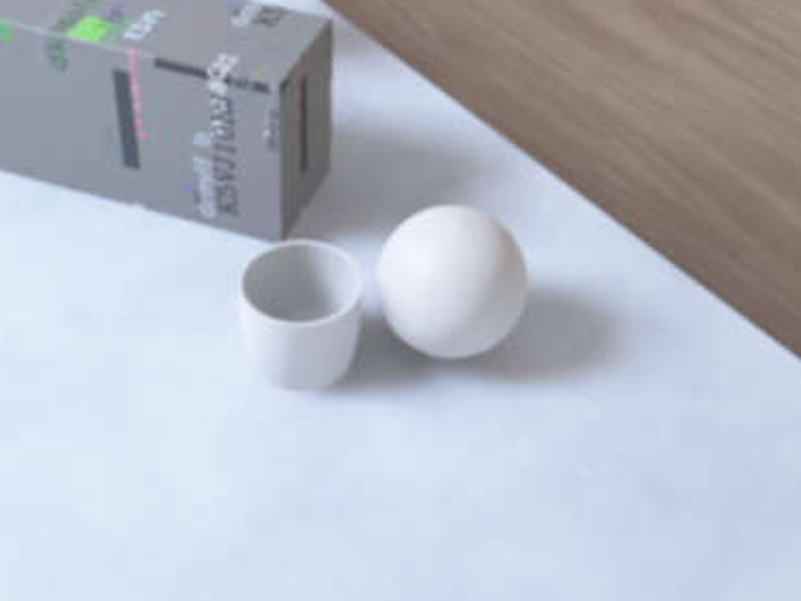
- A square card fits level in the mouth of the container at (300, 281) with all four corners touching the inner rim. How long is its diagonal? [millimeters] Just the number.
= 42
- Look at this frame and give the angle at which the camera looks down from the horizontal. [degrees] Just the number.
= 44
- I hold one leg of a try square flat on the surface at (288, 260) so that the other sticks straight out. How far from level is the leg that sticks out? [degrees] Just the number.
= 1
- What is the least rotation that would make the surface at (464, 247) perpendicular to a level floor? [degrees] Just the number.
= 68
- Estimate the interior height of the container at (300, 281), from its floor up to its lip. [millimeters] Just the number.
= 31
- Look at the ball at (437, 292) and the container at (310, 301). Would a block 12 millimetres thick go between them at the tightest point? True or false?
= False.
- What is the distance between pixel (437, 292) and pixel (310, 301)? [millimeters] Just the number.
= 65
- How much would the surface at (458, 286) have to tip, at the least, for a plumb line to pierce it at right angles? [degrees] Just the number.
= 51
